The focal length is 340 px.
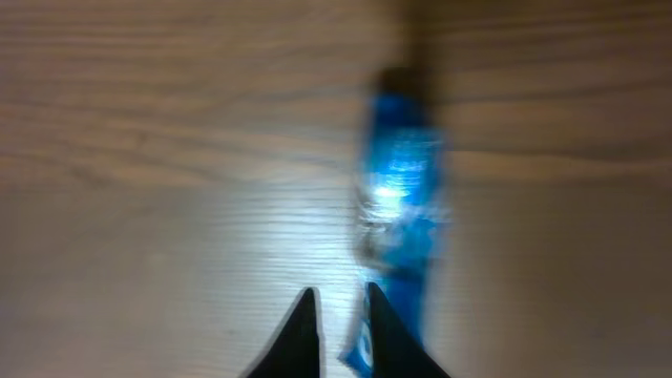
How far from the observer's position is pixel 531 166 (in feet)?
0.617

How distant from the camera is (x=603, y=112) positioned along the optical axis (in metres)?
0.175

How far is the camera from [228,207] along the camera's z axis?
218 mm

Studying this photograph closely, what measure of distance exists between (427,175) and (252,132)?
4.02 inches

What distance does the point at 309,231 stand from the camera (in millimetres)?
217

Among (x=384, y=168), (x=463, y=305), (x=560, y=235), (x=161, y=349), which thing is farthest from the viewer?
(x=161, y=349)

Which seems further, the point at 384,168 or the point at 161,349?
the point at 161,349

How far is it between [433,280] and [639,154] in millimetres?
132

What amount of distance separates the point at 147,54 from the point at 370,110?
129 millimetres

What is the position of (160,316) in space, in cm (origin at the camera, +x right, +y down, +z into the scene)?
(-13.1, 9.8, 25.6)

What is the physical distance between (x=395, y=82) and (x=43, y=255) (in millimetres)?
276

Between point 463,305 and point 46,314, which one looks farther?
point 46,314

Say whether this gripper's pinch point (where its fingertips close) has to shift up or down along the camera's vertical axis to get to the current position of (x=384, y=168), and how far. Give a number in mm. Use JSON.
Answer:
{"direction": "up", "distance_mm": 45}

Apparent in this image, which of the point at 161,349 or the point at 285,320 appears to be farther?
the point at 161,349

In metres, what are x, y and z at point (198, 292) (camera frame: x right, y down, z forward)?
(-0.096, 0.075, 0.244)

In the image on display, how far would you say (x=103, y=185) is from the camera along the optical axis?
222 millimetres

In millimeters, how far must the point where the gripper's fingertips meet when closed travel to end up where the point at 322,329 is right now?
162

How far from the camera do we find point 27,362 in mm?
290

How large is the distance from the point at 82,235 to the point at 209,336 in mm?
116

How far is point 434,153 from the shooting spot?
192 millimetres

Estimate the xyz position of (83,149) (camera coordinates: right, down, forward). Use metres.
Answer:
(-0.159, -0.024, 0.215)

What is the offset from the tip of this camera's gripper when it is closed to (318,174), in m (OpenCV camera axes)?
(-0.008, -0.042, 0.109)

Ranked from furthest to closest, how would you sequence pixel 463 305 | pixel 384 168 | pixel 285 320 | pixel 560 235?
pixel 285 320, pixel 463 305, pixel 560 235, pixel 384 168

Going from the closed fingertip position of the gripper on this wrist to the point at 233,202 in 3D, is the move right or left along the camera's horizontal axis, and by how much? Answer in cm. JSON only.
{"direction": "left", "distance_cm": 6.3}

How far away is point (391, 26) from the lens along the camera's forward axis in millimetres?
172

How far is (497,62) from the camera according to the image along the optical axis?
0.172m

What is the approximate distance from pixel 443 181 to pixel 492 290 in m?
0.082
